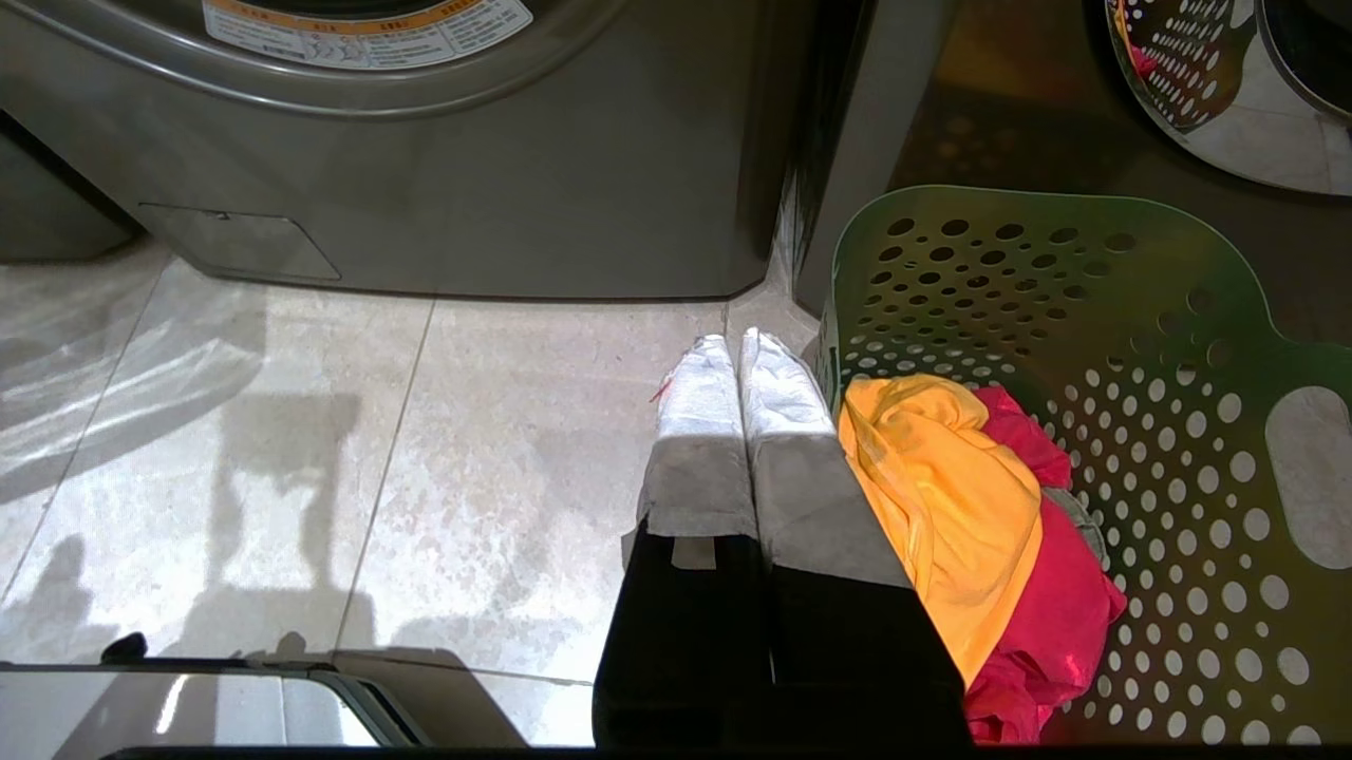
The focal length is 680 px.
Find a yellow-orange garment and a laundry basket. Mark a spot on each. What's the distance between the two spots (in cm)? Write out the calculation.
Yellow-orange garment: pixel (951, 487), depth ≈ 52.3 cm
Laundry basket: pixel (1077, 299), depth ≈ 54.9 cm
Difference in the image plane ≈ 18.8 cm
Depth difference = 54.9 - 52.3 = 2.6 cm
Distance = √(difference in the image plane² + depth difference²) = √(18.8² + 2.6²) = 19.0 cm
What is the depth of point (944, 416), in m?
0.552
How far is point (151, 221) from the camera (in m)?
0.692
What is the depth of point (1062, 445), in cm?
61.9
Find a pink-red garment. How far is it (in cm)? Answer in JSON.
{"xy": [1039, 668], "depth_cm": 52.2}
